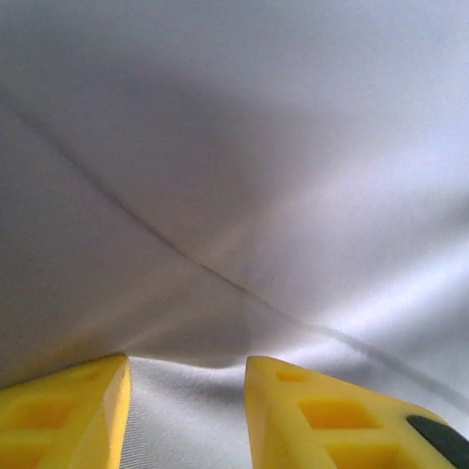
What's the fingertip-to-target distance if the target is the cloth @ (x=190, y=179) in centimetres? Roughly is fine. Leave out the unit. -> 5
